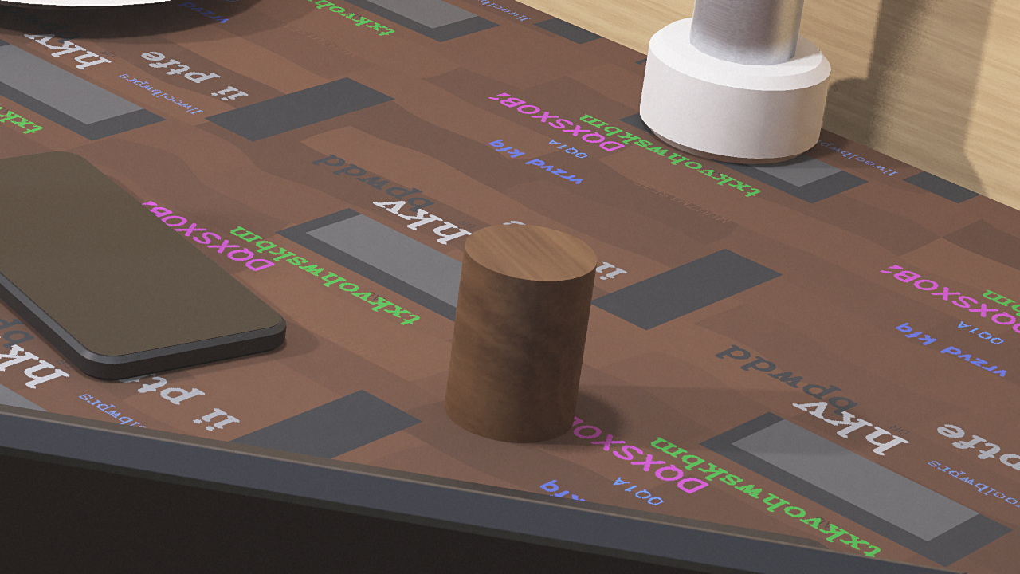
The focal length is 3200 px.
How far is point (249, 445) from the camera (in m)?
0.937
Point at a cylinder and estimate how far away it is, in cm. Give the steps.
Location: (519, 332)
Endpoints: (504, 440), (534, 226)
Size in the image = √((534 - 504)² + (440 - 226)²) = 216 px
True size ≈ 6.6 cm
Distance = focal length × true size / size in the image = 3200 × 6.6 / 216 = 97.8 cm
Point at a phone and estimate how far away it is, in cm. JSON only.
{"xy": [116, 277], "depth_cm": 101.0}
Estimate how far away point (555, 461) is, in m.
0.951
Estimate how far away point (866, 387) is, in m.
1.023
